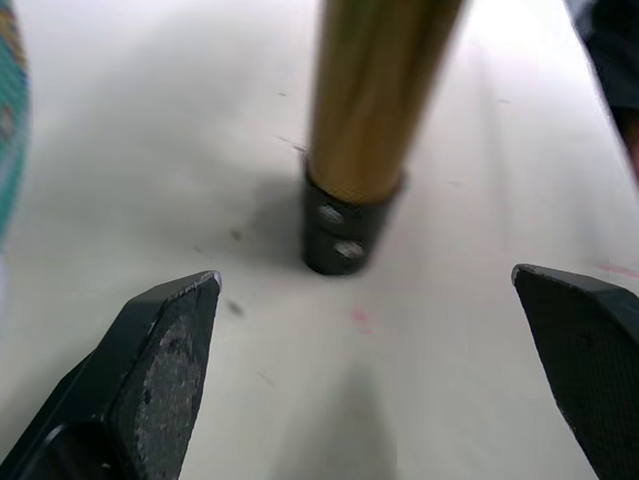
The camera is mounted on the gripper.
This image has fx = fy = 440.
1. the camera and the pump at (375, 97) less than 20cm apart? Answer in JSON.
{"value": true}
